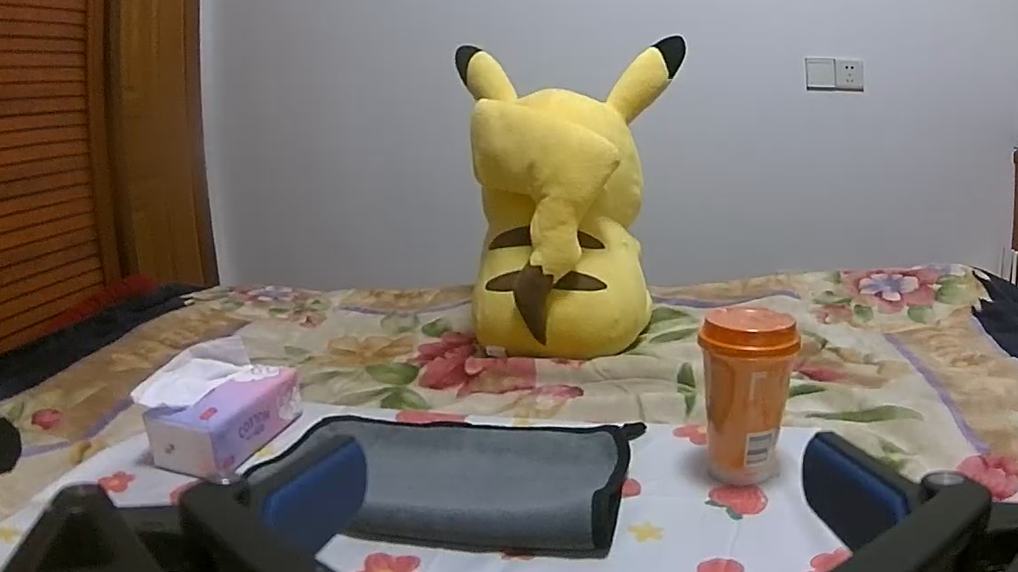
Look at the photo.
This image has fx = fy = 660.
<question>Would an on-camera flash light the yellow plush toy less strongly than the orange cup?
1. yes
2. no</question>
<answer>1</answer>
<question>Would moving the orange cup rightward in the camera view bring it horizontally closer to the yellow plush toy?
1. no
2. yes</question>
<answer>1</answer>
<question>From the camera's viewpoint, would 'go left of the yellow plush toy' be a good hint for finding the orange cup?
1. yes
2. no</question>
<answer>2</answer>
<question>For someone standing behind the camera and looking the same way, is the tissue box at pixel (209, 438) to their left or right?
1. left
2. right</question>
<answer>1</answer>
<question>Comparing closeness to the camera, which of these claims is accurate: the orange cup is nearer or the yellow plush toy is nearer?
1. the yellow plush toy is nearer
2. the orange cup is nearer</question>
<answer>2</answer>
